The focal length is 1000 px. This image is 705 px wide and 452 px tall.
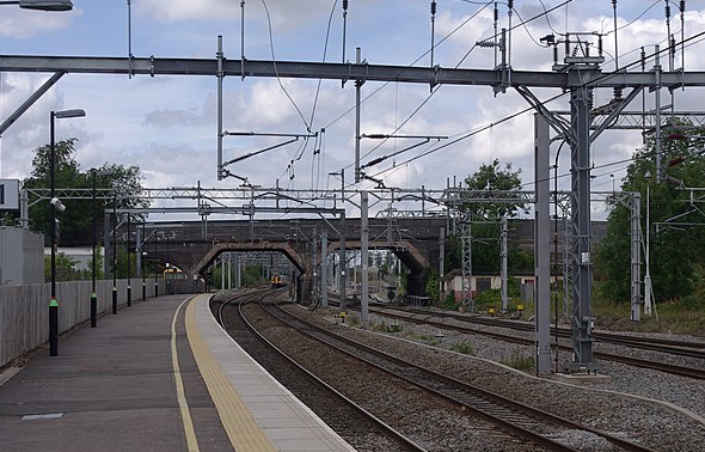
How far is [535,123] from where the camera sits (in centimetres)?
2227

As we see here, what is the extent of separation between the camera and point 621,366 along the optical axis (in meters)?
24.6

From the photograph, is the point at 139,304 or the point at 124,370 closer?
the point at 124,370

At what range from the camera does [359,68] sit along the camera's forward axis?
22.1 meters

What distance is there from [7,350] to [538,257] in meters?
12.0

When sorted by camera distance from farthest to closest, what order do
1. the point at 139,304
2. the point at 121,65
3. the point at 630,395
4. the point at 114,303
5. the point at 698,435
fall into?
the point at 139,304 > the point at 114,303 > the point at 121,65 > the point at 630,395 > the point at 698,435

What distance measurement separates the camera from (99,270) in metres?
70.6

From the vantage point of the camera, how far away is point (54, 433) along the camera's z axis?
1288 centimetres

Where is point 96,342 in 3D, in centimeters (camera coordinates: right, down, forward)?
(-804, 365, 3104)

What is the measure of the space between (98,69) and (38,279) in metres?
11.8

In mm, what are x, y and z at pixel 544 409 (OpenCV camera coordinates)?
(3354, 3209, 17408)

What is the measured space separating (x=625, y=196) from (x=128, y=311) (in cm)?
2612

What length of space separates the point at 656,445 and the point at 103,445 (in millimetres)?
7224

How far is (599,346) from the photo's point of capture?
3222 cm

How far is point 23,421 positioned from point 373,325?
31.1m

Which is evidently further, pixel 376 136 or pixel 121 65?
pixel 376 136

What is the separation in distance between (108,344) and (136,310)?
24.9 meters

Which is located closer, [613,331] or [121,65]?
[121,65]

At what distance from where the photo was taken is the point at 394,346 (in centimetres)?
3364

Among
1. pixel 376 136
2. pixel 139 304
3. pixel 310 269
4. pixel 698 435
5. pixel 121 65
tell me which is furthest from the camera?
pixel 310 269

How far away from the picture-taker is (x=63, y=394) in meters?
17.6

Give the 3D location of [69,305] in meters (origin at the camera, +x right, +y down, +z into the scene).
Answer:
(-10.35, 2.91, 36.29)

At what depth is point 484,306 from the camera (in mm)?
66338
